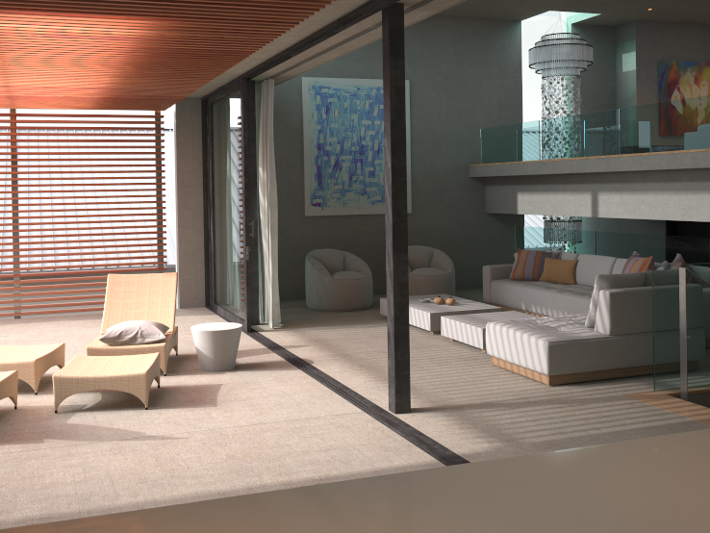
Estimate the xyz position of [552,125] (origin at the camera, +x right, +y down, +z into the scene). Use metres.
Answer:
(2.71, -1.93, 11.57)

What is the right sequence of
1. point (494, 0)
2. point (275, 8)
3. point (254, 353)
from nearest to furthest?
point (275, 8), point (254, 353), point (494, 0)

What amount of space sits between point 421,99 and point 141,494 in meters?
9.43

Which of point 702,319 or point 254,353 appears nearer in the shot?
point 702,319

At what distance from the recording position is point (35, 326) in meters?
10.6

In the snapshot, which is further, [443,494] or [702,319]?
[702,319]

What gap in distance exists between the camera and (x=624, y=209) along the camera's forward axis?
34.2ft

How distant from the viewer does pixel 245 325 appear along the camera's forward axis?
9.84 metres

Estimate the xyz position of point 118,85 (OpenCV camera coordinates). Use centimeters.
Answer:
(-250, -192, 884)

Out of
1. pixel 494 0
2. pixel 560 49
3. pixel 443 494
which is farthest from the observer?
pixel 560 49

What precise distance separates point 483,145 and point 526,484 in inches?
458

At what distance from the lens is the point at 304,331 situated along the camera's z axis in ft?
32.2

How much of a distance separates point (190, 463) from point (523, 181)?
331 inches

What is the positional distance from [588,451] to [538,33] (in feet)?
41.1

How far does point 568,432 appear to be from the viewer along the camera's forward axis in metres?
5.71

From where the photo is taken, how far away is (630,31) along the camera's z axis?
546 inches

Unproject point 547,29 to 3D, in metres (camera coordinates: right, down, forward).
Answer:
(3.21, -3.94, 13.91)

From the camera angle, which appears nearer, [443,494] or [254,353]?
[443,494]

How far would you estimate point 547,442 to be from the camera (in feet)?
18.1

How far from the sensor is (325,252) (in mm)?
11843

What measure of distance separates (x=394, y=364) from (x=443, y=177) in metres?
7.51

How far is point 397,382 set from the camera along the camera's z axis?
6.20 metres

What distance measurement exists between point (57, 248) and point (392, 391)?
680cm
